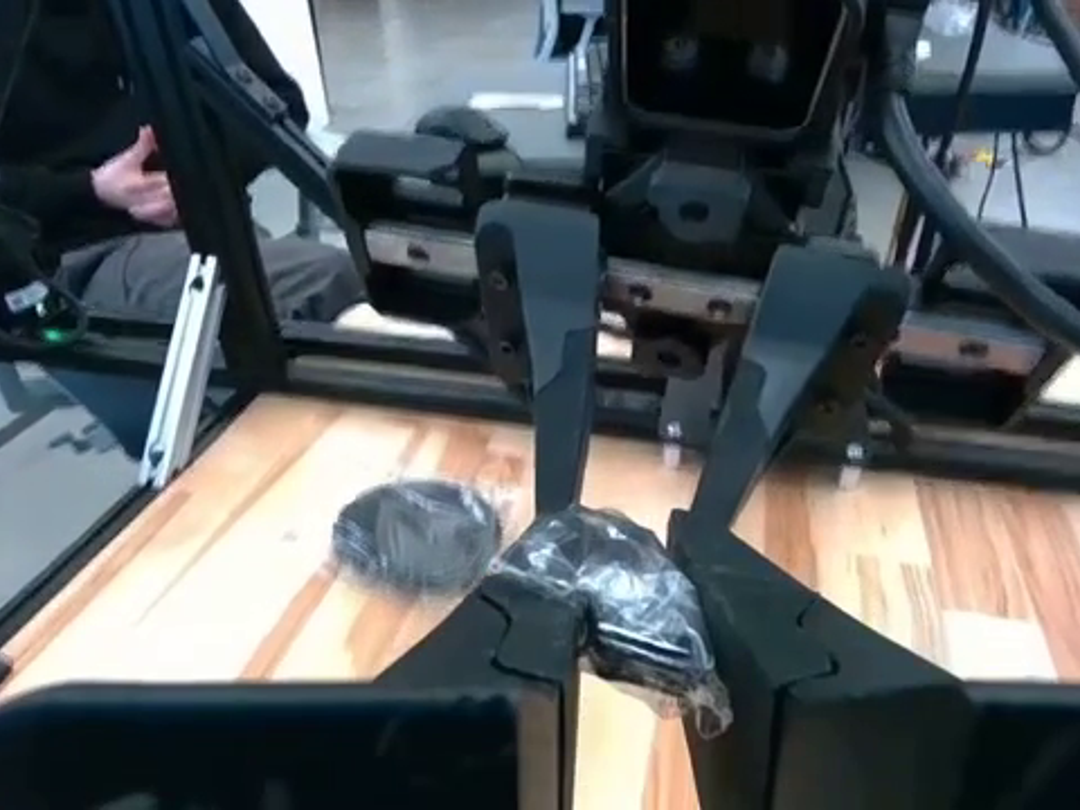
Determine whether the dark round disc is narrower than 160 mm.
=> Yes.
